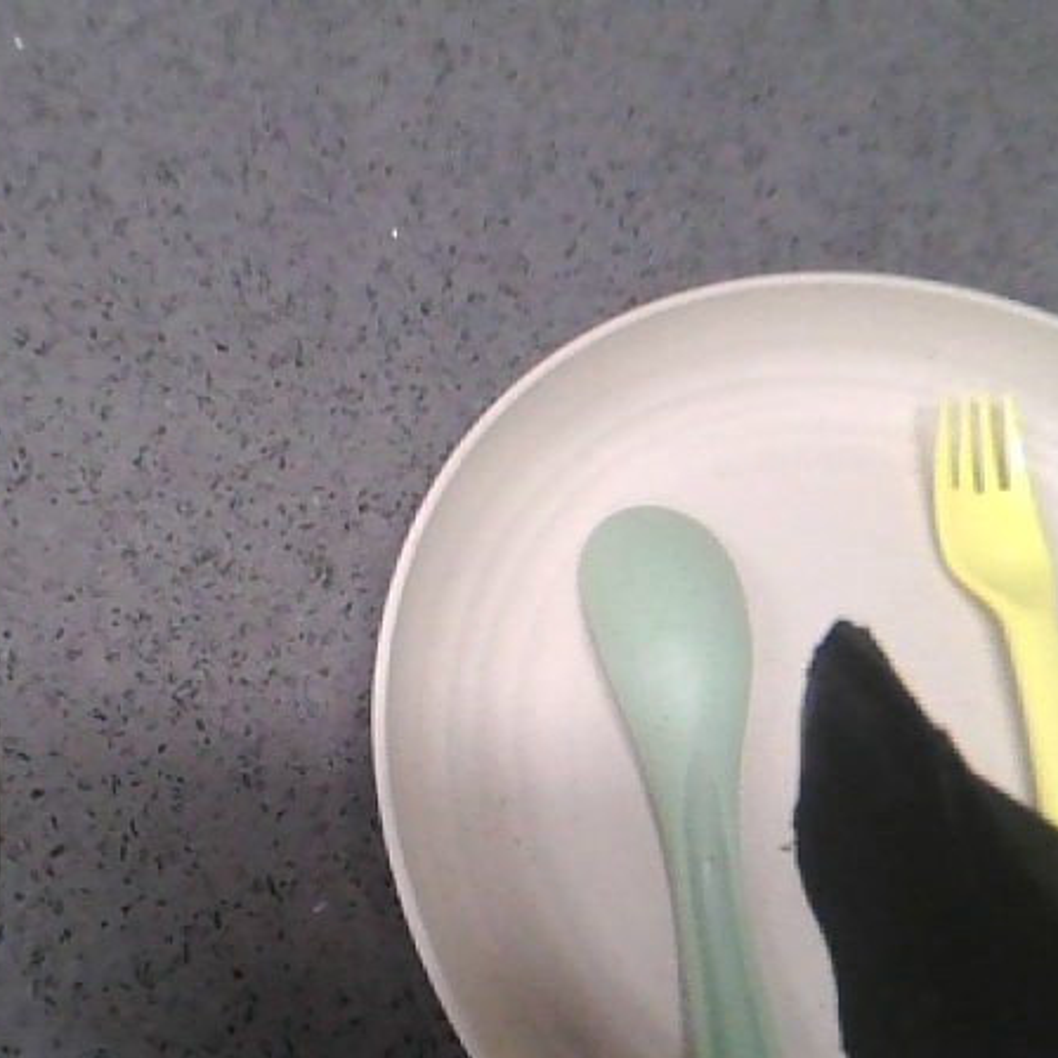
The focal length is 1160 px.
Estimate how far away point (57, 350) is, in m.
0.299
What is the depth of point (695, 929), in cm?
23.8
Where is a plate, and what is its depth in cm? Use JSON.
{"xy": [761, 407], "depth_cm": 29.0}
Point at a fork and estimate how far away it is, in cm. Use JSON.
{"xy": [993, 541], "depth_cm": 27.6}
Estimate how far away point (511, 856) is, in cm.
24.4
